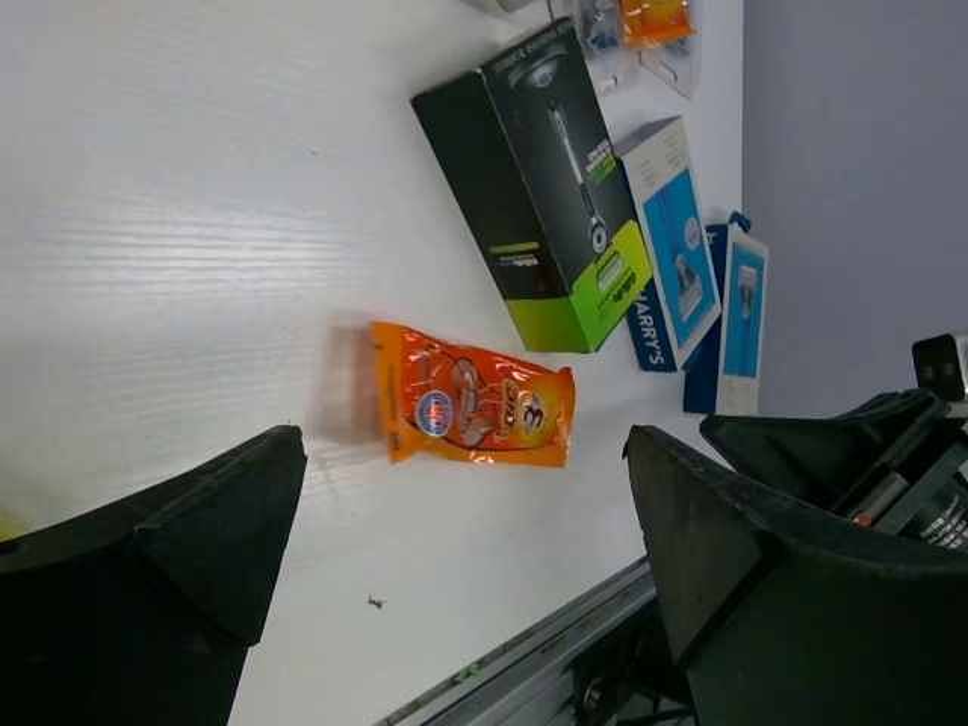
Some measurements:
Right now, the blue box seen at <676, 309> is 15.5 inches from the gripper tips.
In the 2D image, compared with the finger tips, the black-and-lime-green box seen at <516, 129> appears higher.
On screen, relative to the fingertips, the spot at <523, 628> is lower.
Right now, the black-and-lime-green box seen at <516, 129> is 8.7 inches from the gripper tips.
